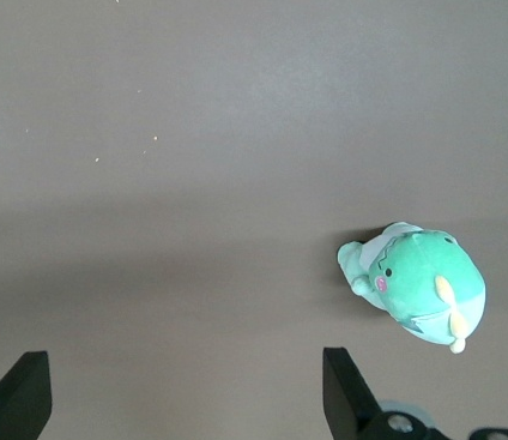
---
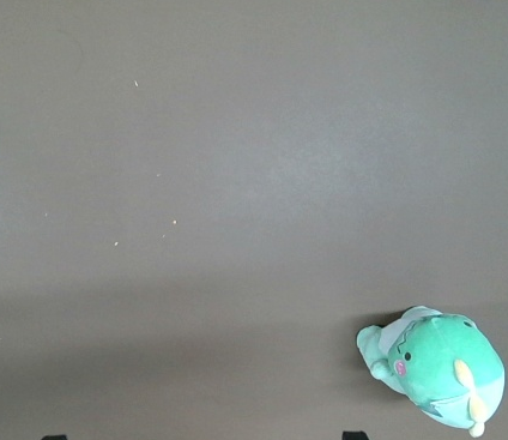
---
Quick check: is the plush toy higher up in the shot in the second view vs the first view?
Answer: No.
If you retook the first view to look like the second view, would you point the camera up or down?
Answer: Up.
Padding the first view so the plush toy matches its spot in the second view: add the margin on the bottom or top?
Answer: Top.
